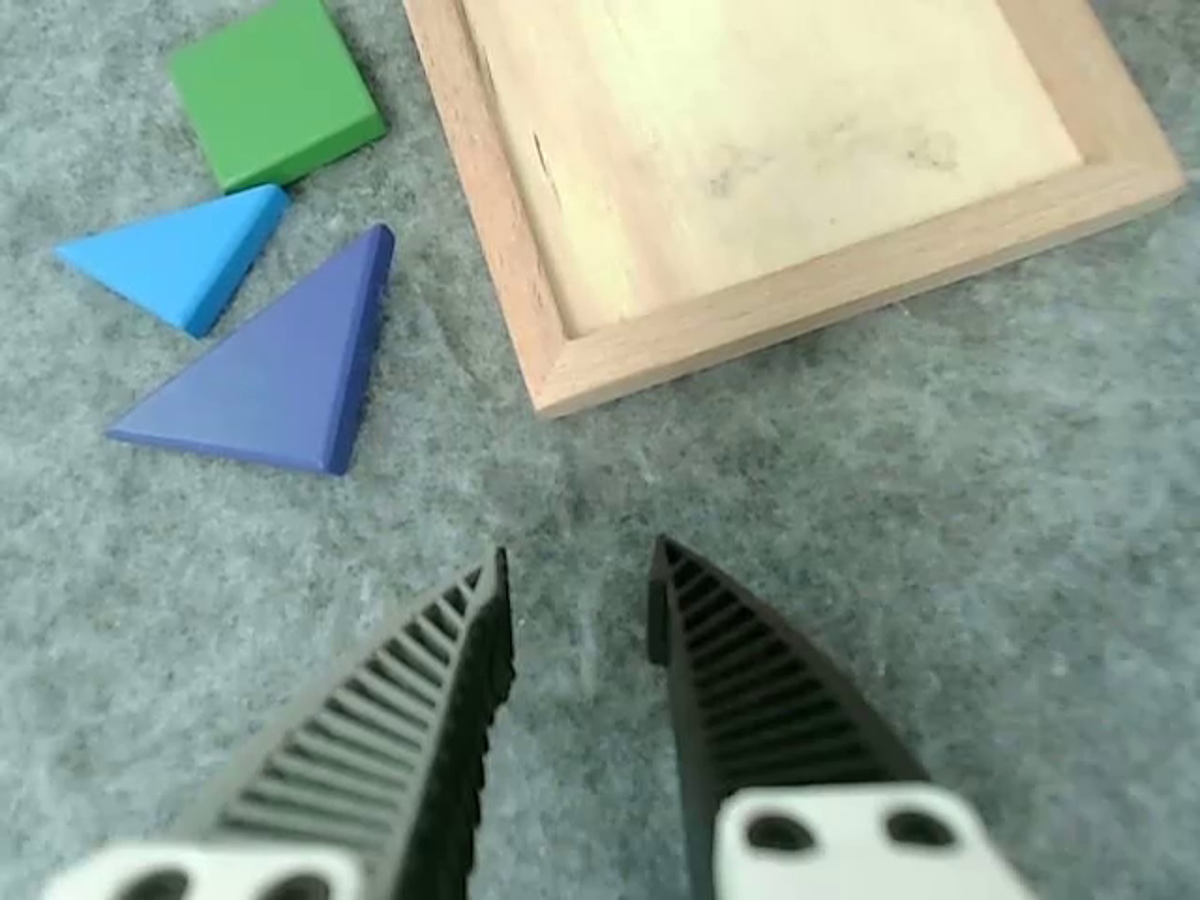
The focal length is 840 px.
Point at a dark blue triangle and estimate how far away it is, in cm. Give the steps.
Location: (270, 368)
Opposite edges: (243, 325), (348, 462)
Size in the image = sqrt((348 - 243)^2 + (462 - 325)^2) = 173 px
Real size ≈ 3.2 cm
Depth = focal length * real size / size in the image = 840 * 3.2 / 173 = 15.5 cm
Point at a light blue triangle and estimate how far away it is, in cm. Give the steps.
Location: (179, 255)
Opposite edges: (169, 214), (204, 335)
Size in the image = sqrt((204 - 169)^2 + (335 - 214)^2) = 126 px
Real size ≈ 2.4 cm
Depth = focal length * real size / size in the image = 840 * 2.4 / 126 = 16.0 cm
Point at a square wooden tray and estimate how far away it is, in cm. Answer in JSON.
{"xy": [544, 284], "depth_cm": 14.5}
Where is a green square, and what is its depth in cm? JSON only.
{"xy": [274, 90], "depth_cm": 15.9}
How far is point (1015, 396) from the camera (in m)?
0.14
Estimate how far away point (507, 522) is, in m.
0.15
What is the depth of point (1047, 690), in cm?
13.0
